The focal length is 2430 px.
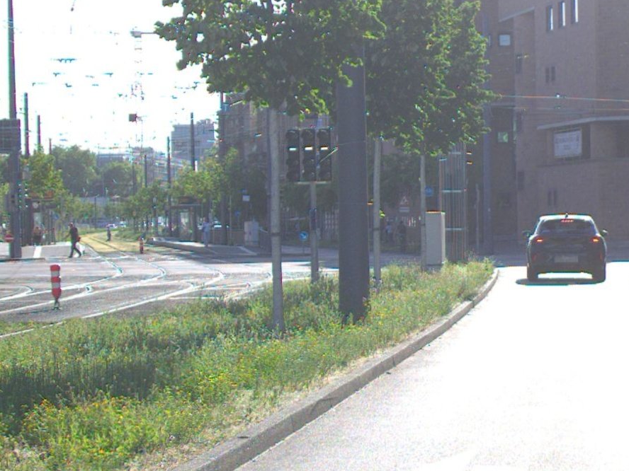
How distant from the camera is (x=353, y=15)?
990 inches

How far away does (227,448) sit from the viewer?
14.5m

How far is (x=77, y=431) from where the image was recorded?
1478 cm

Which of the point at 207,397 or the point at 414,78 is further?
the point at 414,78

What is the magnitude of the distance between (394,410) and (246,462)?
5.16 metres

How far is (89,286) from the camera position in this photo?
146 feet

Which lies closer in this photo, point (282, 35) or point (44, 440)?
point (44, 440)

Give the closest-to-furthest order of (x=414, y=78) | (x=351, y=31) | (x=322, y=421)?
(x=322, y=421)
(x=351, y=31)
(x=414, y=78)

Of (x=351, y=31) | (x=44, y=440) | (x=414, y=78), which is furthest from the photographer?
(x=414, y=78)

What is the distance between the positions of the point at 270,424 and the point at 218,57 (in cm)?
951

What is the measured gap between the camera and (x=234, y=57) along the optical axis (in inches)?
985

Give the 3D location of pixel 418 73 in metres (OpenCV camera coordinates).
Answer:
(1.56, -2.41, 36.33)

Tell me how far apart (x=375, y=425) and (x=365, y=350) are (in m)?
5.46

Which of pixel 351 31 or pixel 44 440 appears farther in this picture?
pixel 351 31

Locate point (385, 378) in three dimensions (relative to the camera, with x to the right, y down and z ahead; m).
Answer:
(0.61, 1.21, 20.79)

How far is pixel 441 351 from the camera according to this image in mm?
26087

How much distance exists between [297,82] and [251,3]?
946 millimetres

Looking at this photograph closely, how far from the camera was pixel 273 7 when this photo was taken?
2567cm

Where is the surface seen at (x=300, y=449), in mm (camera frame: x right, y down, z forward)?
(-88, 1374, 15700)

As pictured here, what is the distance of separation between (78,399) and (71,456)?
3739 mm

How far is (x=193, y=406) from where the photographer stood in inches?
650

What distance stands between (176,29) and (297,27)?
4.42 feet

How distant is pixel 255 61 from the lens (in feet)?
82.3
